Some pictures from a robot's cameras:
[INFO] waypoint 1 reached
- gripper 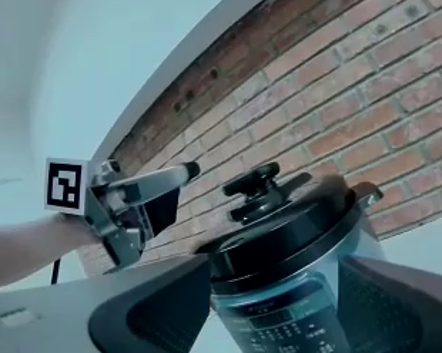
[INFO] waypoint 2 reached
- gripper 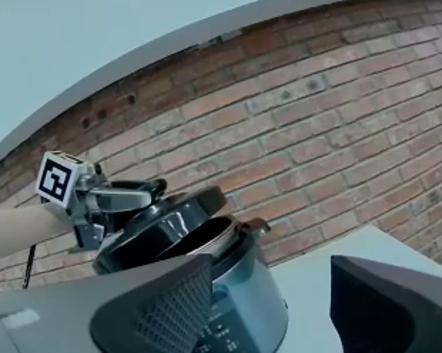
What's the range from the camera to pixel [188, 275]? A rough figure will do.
Close to 10 centimeters.
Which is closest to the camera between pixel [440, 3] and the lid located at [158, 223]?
Closer: the lid located at [158, 223]
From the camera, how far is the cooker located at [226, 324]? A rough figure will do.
About 24 centimeters from the camera.
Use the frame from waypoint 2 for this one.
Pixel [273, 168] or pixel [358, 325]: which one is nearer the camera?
Pixel [358, 325] is nearer the lens.
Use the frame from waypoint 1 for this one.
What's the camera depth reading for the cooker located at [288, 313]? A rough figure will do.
It's 17 centimeters away.
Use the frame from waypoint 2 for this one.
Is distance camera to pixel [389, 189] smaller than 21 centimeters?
No
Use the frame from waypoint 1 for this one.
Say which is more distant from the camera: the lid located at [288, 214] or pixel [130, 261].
I'd go with pixel [130, 261].
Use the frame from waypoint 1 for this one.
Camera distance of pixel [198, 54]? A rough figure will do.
About 59 centimeters.
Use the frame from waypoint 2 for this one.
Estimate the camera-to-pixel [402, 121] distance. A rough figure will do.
Roughly 49 centimeters from the viewpoint.
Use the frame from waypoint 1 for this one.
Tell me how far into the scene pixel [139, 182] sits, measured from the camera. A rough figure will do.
Pixel [139, 182] sits about 25 centimeters away.
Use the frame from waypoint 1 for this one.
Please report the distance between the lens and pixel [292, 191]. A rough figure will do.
Looks like 28 centimeters.
